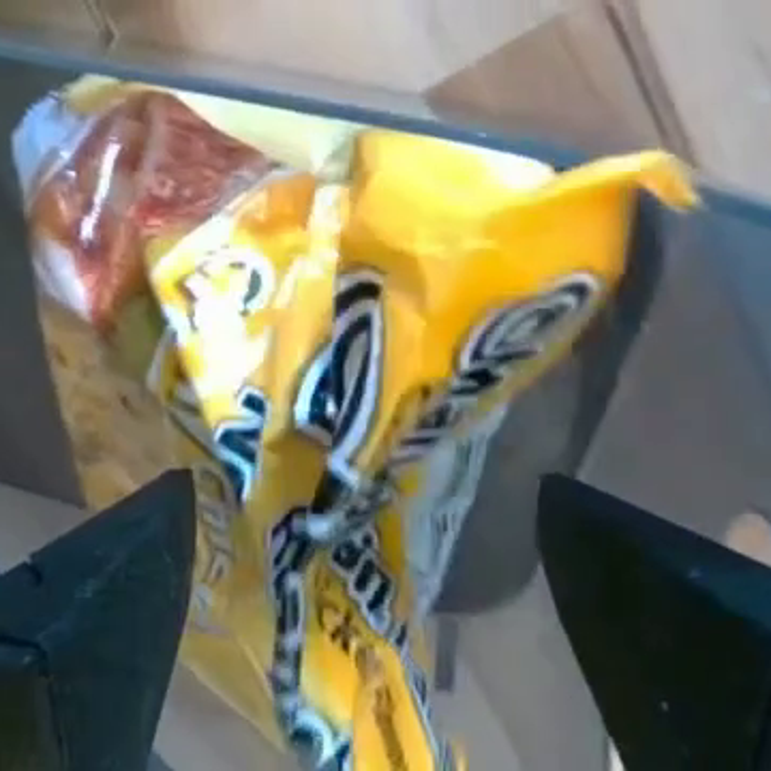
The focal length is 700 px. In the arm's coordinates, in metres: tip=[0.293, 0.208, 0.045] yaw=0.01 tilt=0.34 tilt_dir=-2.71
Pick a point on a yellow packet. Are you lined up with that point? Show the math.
Yellow packet: pixel (341, 365)
Where the gripper would land: (377, 505)
Error right in the image ≈ -0.007 m
Error up in the image ≈ 0.024 m
Image right, in the arm's axes = (cos(yaw), sin(yaw)) = (cos(0.01), sin(0.01)) = (1.000, 0.010)
Image up, in the arm's axes = (-sin(yaw), cos(yaw)) = (-0.010, 1.000)
Move = error right * image right + error up * image up = -0.007 * (1.000, 0.010) + 0.024 * (-0.010, 1.000) = (-0.007, 0.024) m
Goal = tip + move = (0.293, 0.208) + (-0.007, 0.024) = (0.286, 0.232) m
Distance to move = sqrt((-0.007)^2 + 0.024^2) = 0.025 m
Lined up (within 0.02 m)? 0.025 >= 0.02, so no
